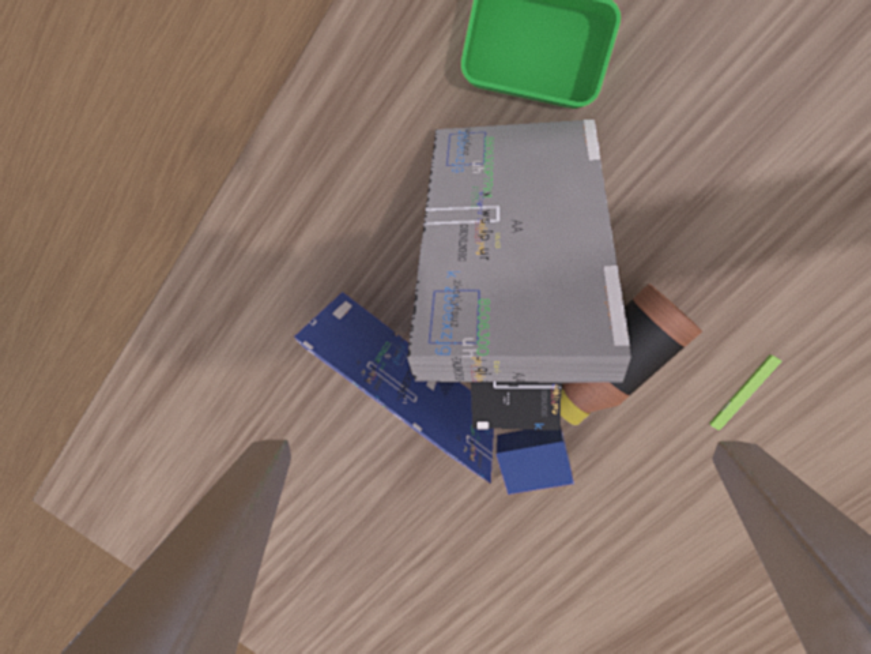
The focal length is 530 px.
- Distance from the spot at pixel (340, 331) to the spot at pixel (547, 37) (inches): 9.4 in
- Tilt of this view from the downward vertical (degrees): 21 deg
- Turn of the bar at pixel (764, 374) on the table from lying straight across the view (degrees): 62 deg
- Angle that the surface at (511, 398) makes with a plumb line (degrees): 90 deg
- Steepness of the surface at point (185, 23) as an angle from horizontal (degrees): 0 deg
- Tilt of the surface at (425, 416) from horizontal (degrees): 90 deg
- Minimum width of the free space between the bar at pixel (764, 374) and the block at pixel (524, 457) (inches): 4.4 in
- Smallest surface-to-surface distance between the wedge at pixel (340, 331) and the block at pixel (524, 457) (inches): 0.6 in
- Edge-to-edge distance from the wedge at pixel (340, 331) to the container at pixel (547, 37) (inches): 7.1 in
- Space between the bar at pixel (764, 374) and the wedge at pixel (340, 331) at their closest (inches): 6.6 in
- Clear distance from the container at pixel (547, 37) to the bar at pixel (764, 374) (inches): 9.0 in
